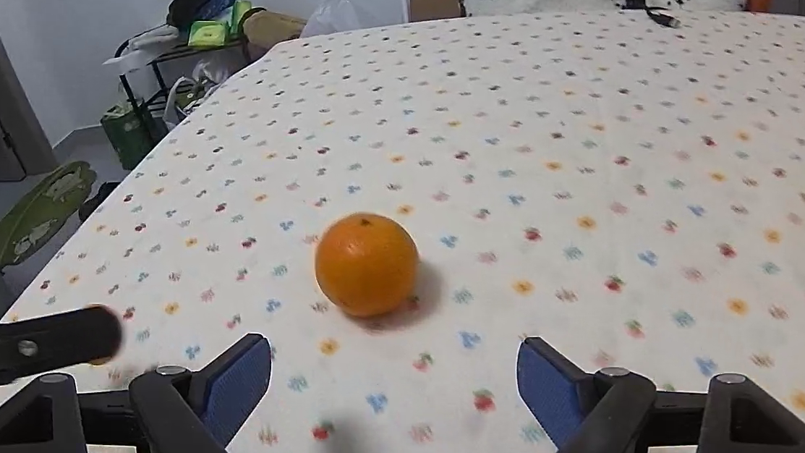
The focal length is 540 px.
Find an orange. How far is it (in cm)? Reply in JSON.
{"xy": [368, 264], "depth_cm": 19.7}
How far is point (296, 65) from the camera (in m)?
0.478
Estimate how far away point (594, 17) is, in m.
0.442
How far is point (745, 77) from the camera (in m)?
0.311
